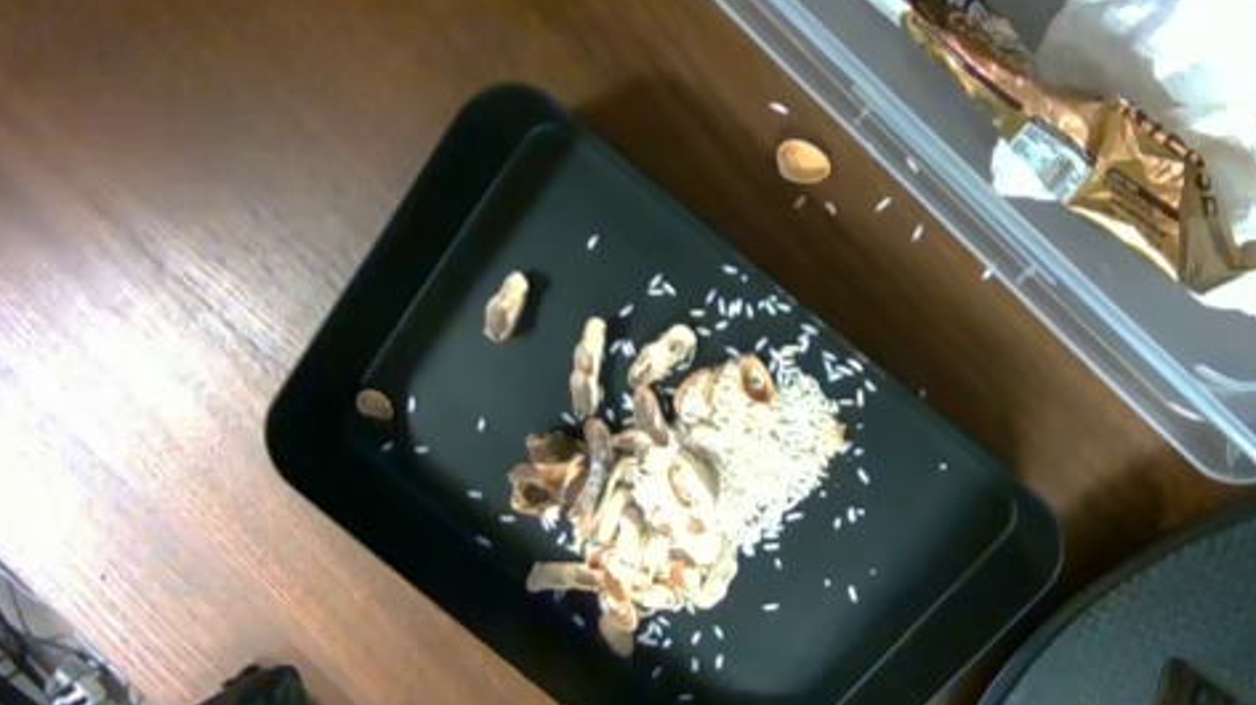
Can the hand, opened 40 cm, get around the tray at 863,610? (Y/N)
Y
What's the depth of the tray at 863,610 in this frame? [cm]
36.2
How long is the tray at 863,610 from one end to the other? [cm]
27.3
